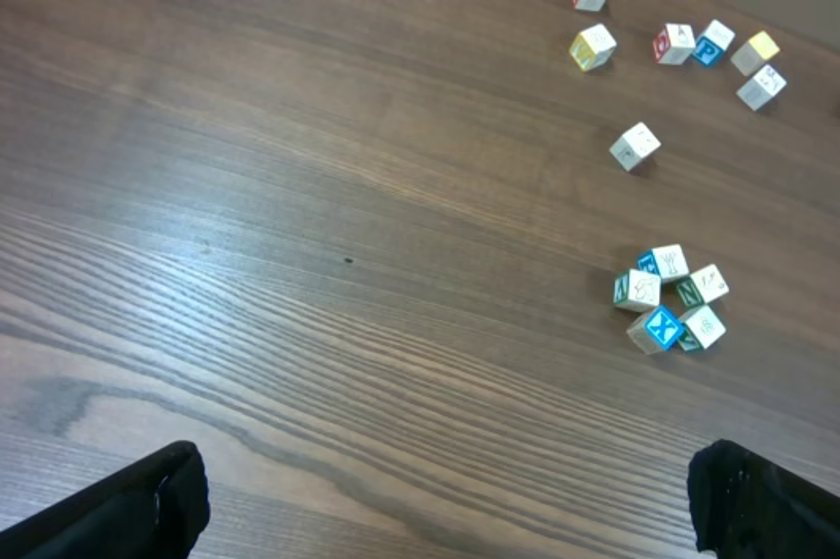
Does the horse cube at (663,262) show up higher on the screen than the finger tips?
Yes.
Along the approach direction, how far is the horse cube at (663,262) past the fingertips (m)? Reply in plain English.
Moving straight along its axis, the tool tip reaches the level of the horse cube at (663,262) after 0.358m.
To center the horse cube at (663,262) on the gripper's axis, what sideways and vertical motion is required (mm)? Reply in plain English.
The sideways and vertical offset from the gripper's axis to the horse cube at (663,262) is 186mm to the right and 113mm down.
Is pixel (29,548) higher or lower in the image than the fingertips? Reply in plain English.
In the image, pixel (29,548) appears lower than the fingertips.
